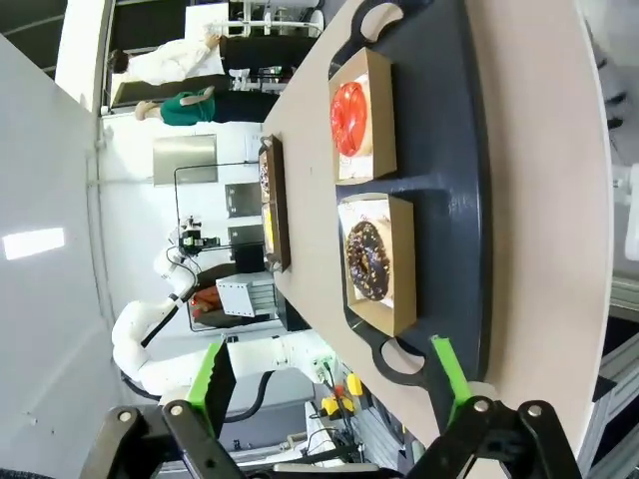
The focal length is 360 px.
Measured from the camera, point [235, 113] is 9.1 feet away.
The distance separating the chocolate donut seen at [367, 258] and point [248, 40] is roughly 7.7 feet.
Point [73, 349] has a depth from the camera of 9.4 feet.
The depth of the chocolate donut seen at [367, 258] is 1.3 feet.
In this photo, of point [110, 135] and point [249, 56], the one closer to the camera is point [249, 56].
